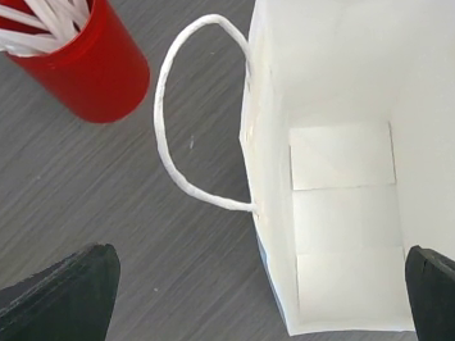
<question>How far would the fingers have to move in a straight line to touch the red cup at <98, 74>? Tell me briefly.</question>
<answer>39.3 cm, roughly.</answer>
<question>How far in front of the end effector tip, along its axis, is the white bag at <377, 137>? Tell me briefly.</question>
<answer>The white bag at <377, 137>: 30.9 cm.</answer>
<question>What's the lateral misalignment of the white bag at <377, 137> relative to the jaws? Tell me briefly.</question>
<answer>Looks like 12.0 cm to the right.</answer>
